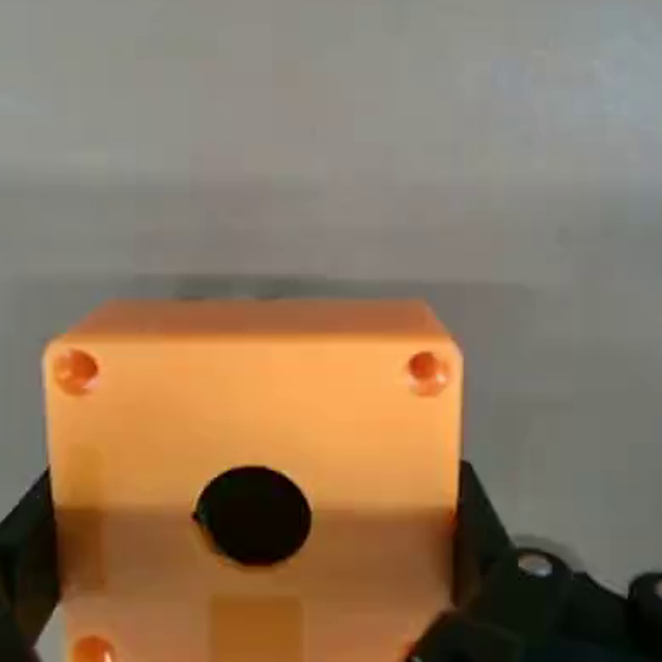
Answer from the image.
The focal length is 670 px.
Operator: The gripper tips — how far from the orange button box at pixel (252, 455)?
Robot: 3.8 centimetres
